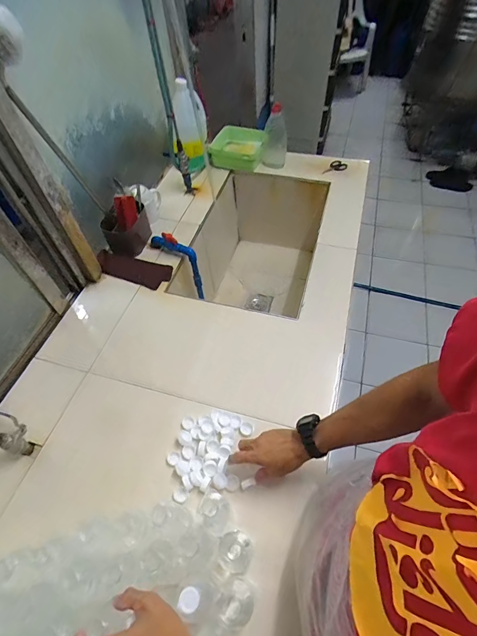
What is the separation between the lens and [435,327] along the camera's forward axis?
183.8 centimetres

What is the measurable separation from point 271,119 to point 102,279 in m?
0.806

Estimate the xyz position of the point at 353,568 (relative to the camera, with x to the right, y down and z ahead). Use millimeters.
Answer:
(122, 265, 364)

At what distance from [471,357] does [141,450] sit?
2.153 ft

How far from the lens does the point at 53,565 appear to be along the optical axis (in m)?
0.490

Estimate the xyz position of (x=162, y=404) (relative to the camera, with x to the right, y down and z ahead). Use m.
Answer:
(-0.178, 0.201, 0.799)

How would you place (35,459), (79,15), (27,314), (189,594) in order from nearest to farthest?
(189,594), (35,459), (27,314), (79,15)

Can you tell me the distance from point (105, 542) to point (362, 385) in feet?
4.630

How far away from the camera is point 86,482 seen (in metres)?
0.730

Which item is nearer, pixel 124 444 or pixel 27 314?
pixel 124 444

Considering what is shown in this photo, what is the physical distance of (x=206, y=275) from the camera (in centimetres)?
137.9

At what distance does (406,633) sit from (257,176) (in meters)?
1.371

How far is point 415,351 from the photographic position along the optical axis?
6.055 ft

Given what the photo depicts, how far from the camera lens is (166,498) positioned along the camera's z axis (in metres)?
0.673

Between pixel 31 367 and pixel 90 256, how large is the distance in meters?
0.340

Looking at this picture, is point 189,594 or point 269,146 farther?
point 269,146

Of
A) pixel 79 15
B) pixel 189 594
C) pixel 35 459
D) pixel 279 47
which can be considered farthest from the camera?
pixel 279 47

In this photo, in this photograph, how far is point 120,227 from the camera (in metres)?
1.052

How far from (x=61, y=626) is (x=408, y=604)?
43.9 cm

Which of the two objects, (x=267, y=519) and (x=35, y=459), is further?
(x=35, y=459)

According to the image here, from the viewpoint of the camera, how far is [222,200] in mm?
1509

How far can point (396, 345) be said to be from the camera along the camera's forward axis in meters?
1.854

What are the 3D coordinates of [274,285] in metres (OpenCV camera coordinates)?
(0.151, -0.137, 1.449)
